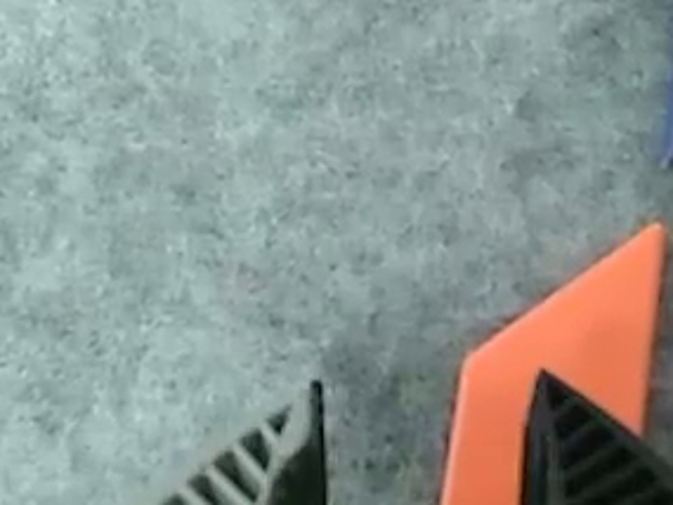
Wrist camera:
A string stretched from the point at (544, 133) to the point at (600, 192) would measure 1.3 cm.
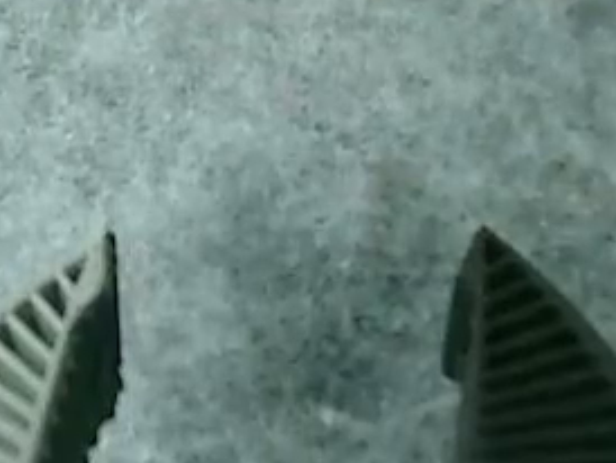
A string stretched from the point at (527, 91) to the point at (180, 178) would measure 5.4 cm.
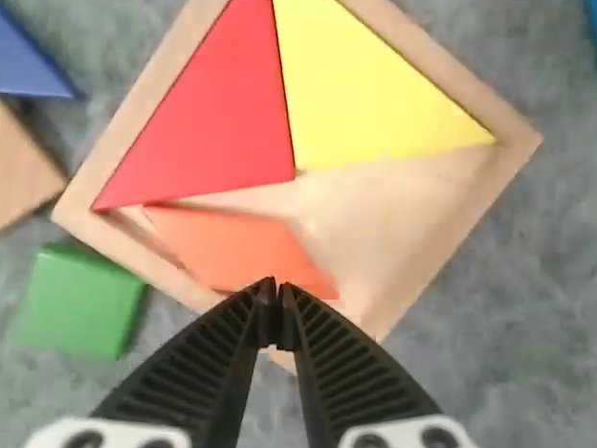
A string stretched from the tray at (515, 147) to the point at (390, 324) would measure 7.7 cm.
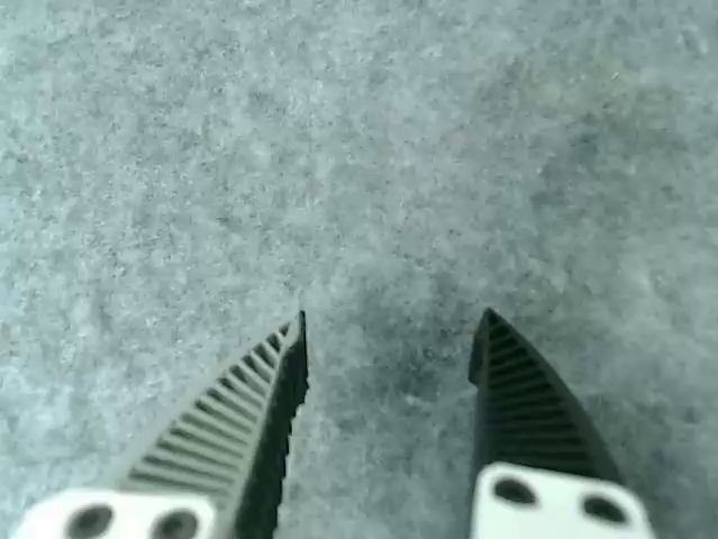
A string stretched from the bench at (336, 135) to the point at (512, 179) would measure 5.8 cm.
